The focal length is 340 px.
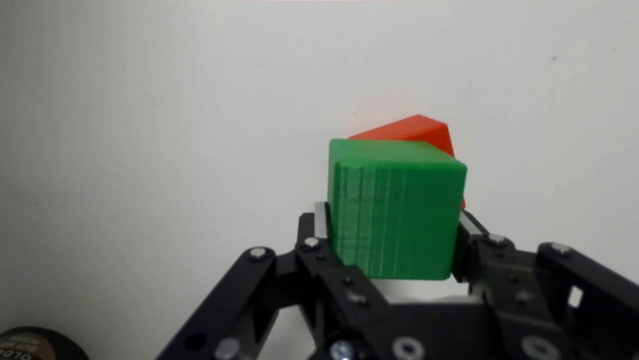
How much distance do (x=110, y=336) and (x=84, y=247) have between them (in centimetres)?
7.7

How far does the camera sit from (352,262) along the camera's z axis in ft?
0.466

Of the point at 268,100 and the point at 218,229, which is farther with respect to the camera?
the point at 218,229

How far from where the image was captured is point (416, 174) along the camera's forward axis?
5.18 inches

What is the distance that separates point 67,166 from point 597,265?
28.6 cm

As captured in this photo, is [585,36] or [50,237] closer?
[585,36]

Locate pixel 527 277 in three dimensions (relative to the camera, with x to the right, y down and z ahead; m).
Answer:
(0.061, 0.028, 0.098)

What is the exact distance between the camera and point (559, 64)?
0.208 m

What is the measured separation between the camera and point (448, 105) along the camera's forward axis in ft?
0.709

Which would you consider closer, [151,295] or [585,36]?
[585,36]

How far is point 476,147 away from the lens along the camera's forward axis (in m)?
0.223

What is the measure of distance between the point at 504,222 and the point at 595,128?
0.267ft

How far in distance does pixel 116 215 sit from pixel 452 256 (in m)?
0.219

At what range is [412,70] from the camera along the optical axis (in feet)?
0.690

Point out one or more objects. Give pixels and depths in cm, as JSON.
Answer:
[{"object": "orange cube", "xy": [415, 127], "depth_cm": 18.5}, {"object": "green cube", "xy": [396, 220], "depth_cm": 13.8}]

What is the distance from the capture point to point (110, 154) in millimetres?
227

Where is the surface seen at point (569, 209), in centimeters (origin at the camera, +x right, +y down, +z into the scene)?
(17.5, 2.1, 23.5)

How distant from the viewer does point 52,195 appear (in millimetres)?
235
